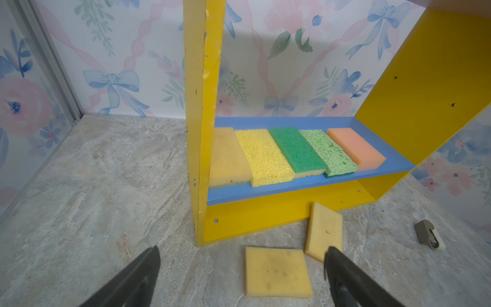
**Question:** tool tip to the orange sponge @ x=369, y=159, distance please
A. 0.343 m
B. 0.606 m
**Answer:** A.

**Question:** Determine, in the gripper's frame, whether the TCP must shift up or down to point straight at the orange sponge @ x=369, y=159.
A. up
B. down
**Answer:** B.

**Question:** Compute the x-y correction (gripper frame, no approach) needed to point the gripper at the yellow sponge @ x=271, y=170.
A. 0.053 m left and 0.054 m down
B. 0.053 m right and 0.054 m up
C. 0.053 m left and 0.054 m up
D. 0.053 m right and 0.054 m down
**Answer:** D.

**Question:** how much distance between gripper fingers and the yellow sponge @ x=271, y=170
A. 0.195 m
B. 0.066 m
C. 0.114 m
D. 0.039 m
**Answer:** A.

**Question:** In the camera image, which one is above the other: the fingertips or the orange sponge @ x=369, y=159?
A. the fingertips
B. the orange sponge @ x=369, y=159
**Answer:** B.

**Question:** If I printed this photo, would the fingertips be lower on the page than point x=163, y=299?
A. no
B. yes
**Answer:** A.

